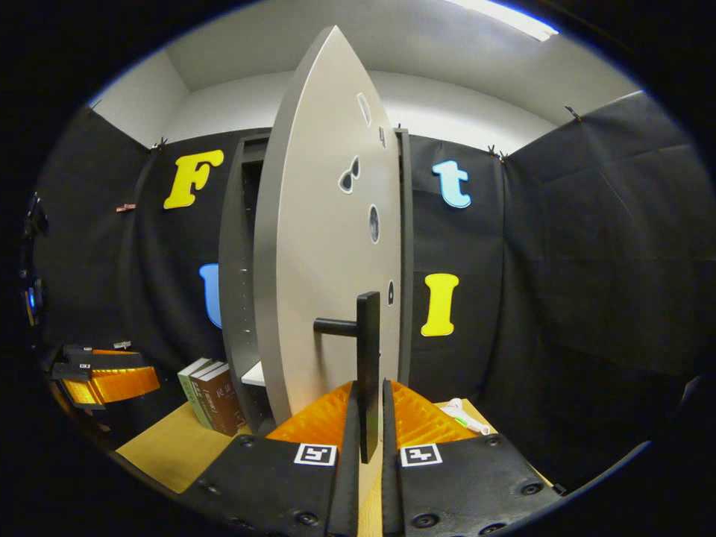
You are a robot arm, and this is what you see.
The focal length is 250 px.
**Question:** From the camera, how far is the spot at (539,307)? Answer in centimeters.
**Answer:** Estimated at 76 cm.

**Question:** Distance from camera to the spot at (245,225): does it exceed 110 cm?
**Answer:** No.

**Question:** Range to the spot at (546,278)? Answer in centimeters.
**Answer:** The spot at (546,278) sits about 74 cm away.

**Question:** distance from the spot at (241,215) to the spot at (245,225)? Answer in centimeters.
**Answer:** Looks like 3 cm.

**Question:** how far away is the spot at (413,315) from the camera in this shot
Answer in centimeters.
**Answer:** About 94 cm.

